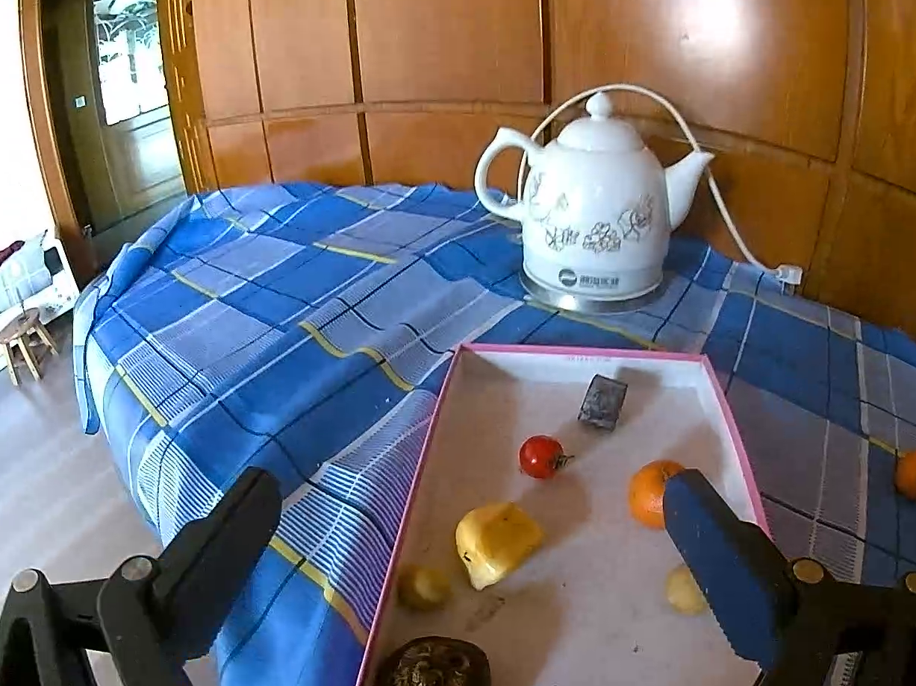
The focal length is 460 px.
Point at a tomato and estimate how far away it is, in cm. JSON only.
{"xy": [543, 456], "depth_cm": 25.7}
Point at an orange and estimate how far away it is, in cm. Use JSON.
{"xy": [646, 487], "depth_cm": 22.1}
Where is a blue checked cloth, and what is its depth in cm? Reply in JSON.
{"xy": [236, 325], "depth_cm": 44.5}
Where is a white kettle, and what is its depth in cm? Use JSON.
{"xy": [596, 214], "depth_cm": 37.9}
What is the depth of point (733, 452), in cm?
24.2
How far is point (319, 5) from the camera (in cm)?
67.9
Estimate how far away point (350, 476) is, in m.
0.264
